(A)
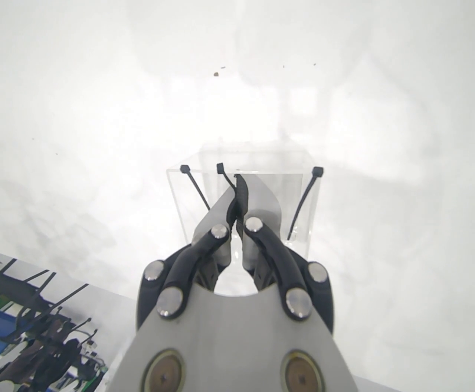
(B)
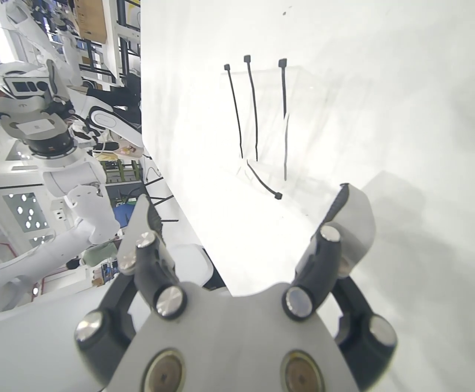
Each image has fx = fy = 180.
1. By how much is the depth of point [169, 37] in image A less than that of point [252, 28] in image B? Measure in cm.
7.3 cm.
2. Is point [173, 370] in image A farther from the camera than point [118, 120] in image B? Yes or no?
No.
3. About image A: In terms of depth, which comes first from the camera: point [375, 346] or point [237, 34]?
Point [237, 34].
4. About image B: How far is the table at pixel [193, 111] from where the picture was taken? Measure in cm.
30.5 cm.
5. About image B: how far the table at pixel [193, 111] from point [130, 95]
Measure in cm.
272.1 cm.
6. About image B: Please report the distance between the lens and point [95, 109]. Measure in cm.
136.1 cm.
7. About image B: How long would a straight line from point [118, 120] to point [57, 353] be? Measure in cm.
169.1 cm.
